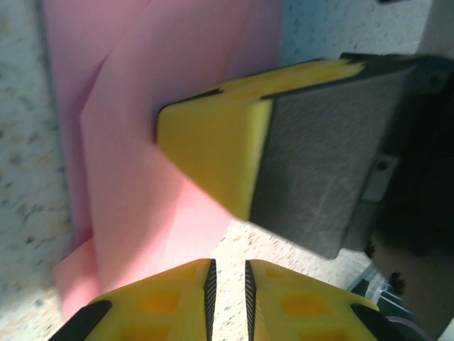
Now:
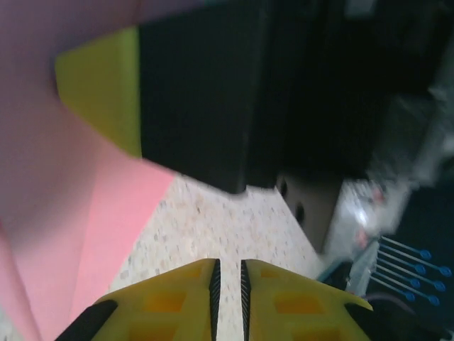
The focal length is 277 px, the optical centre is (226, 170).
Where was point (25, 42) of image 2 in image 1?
[135, 95]
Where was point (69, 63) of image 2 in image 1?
[180, 121]
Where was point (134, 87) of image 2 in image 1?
[260, 159]
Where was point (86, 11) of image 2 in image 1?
[187, 62]
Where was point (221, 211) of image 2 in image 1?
[268, 242]
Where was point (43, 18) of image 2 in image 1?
[152, 72]
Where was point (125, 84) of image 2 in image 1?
[252, 155]
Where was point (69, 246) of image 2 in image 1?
hidden
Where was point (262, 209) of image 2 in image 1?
hidden
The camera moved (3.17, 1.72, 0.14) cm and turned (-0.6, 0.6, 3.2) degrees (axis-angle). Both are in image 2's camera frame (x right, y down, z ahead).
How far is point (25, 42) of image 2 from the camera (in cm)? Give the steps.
Same point in image 1: (135, 95)
Lens distortion: small
Corrected for the turn = (135, 95) rotated by (0.6, -0.6, -3.2) degrees = (127, 97)
Parallax in x = 127 - 25 = 102 px
Pixels from centre = 127 - 226 = -99 px
Depth = (focal length · move right - pixels from centre · move ahead) / parallax = (277 · 3.17 - (-99) · 0.14) / 102 = (878.09 - (-13.86)) / 102 = 891.95 / 102 = 8.7 cm
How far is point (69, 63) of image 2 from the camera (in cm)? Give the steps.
Same point in image 1: (180, 121)
Lens distortion: small
Corrected for the turn = (180, 121) rotated by (0.6, -0.6, -3.2) degrees = (174, 121)
Parallax in x = 174 - 69 = 105 px
Pixels from centre = 174 - 226 = -52 px
Depth = (focal length · move right - pixels from centre · move ahead) / parallax = (277 · 3.17 - (-52) · 0.14) / 105 = (878.09 - (-7.28)) / 105 = 885.37 / 105 = 8.4 cm
